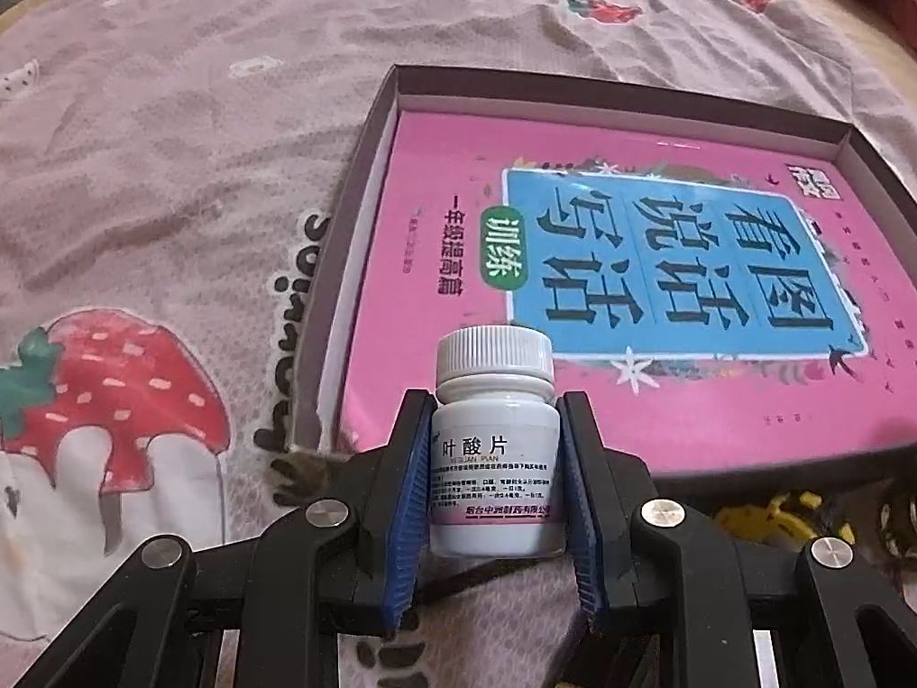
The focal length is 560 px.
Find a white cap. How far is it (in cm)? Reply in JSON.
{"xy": [482, 346], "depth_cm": 10.9}
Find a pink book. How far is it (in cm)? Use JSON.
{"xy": [733, 314], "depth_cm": 22.4}
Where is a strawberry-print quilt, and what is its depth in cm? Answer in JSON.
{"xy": [47, 298], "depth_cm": 18.7}
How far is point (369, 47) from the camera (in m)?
0.363
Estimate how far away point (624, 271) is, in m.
0.235
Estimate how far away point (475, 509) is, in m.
0.091
